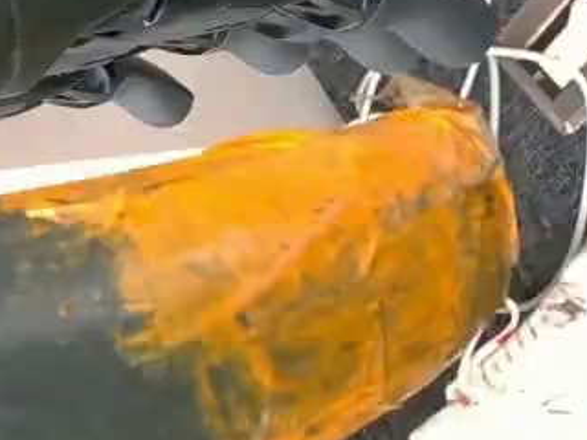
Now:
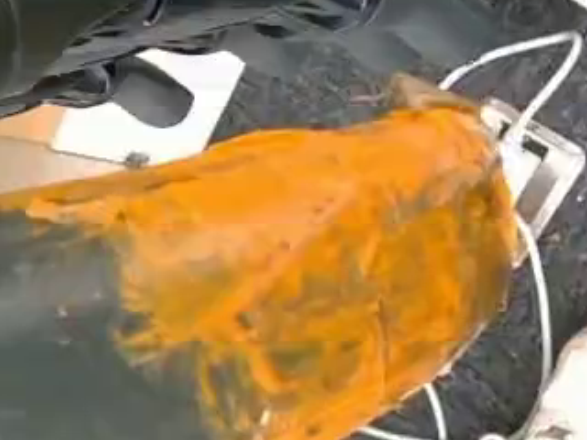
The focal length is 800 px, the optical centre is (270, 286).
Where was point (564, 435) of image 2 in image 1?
[576, 311]
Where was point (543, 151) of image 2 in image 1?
out of view
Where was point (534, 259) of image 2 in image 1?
out of view
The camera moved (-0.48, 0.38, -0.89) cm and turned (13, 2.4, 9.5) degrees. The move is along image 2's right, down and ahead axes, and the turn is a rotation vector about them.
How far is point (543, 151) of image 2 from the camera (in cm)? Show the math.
Match in image 1: out of view, so can't triangulate
Depth ≈ 54.9 cm
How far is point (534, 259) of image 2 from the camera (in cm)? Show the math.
Match in image 1: out of view, so can't triangulate
Depth ≈ 55.6 cm
